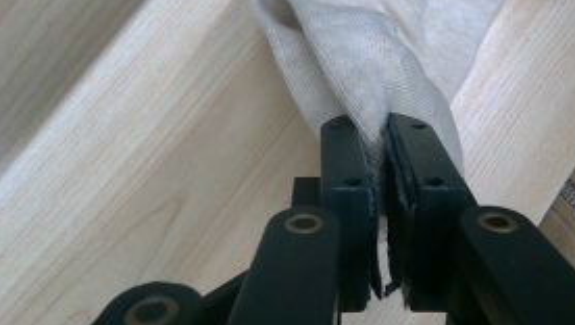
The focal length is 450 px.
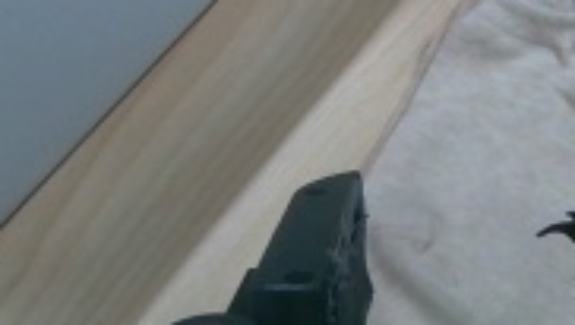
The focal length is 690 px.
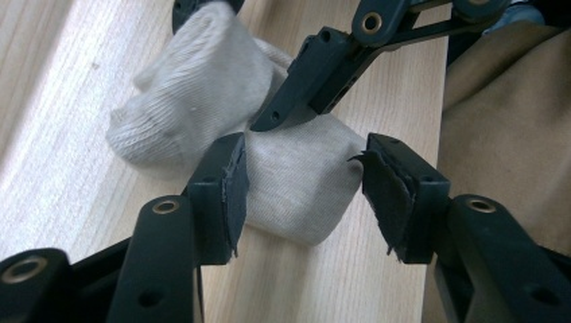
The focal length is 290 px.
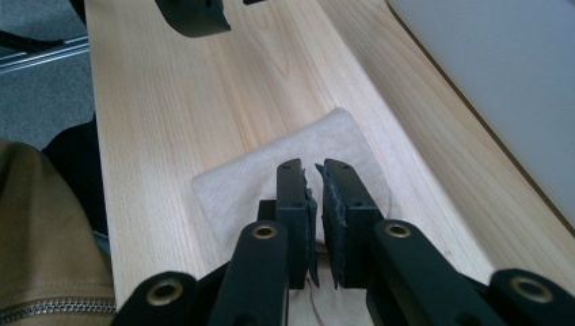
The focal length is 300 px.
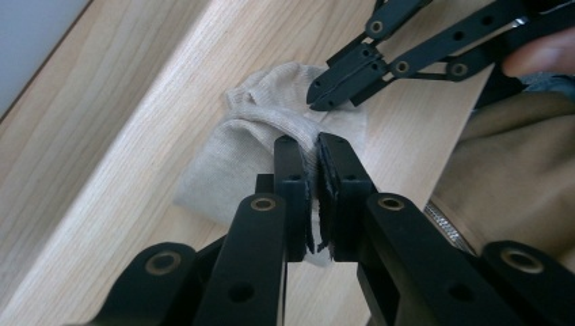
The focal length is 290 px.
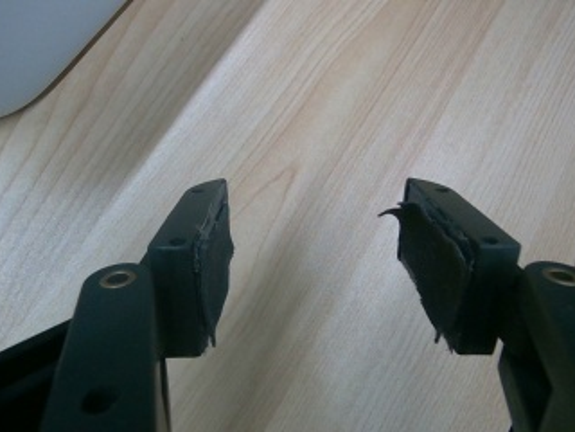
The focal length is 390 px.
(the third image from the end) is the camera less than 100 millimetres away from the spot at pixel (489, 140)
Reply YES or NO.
NO
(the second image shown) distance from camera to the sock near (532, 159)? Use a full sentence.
The distance between the lens and the sock near (532, 159) is 203 millimetres.
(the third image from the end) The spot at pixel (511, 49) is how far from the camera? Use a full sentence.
Relative to the camera, the spot at pixel (511, 49) sits at a depth of 137 millimetres.
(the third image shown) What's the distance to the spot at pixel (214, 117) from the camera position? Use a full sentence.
Seen from the camera, the spot at pixel (214, 117) lies at a depth of 80 millimetres.
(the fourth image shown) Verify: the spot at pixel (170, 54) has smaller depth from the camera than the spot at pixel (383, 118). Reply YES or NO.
NO
